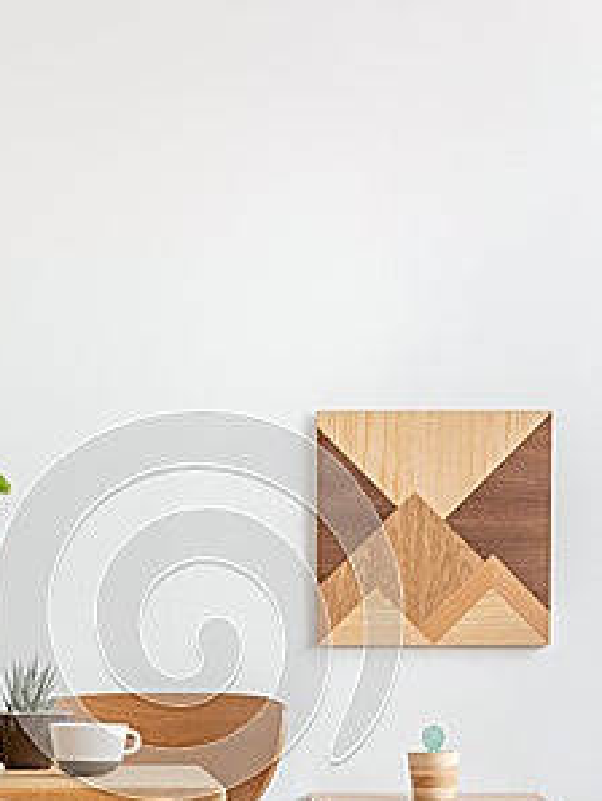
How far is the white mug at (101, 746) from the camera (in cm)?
406.2
